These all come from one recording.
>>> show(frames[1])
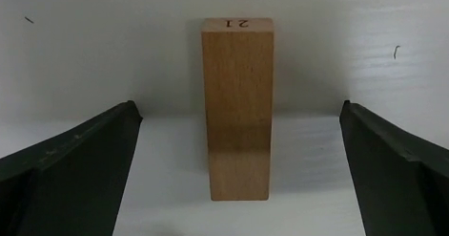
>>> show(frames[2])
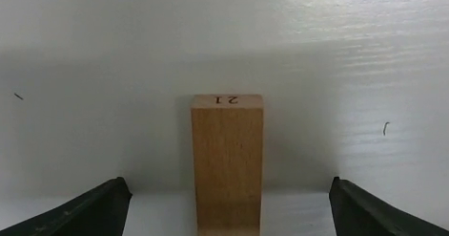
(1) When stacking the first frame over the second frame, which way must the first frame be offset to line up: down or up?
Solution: Down
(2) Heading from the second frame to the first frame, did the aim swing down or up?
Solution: Down
